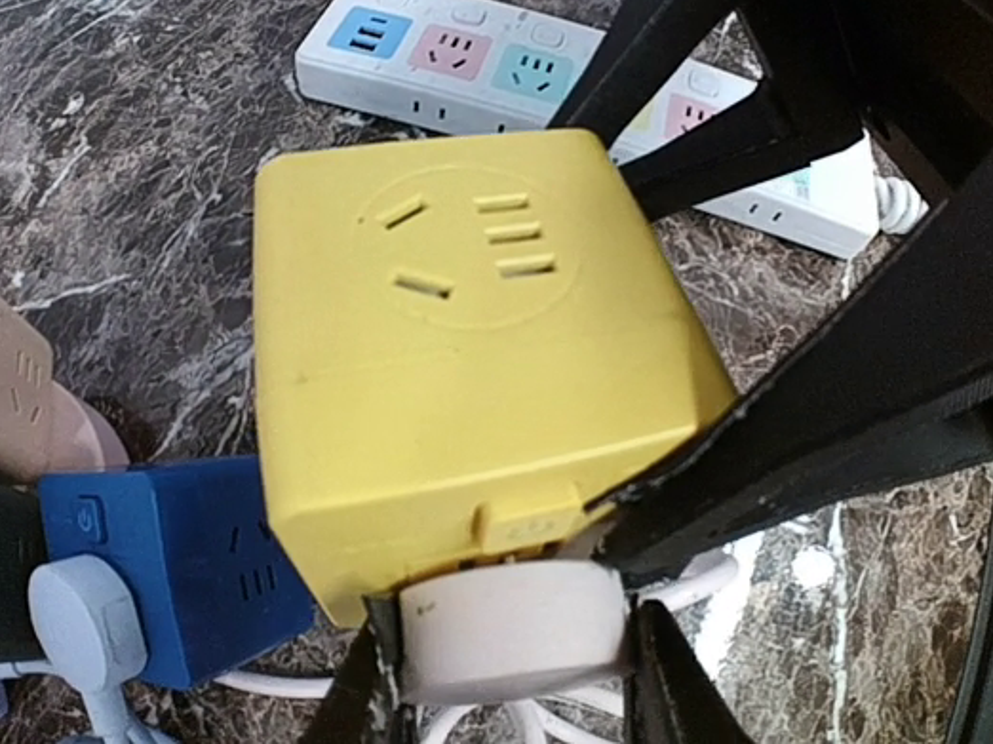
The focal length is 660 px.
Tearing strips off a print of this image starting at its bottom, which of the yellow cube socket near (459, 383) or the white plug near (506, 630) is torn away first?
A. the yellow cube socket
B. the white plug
B. the white plug
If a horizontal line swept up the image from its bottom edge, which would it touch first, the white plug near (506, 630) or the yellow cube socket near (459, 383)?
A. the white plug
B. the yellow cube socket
A. the white plug
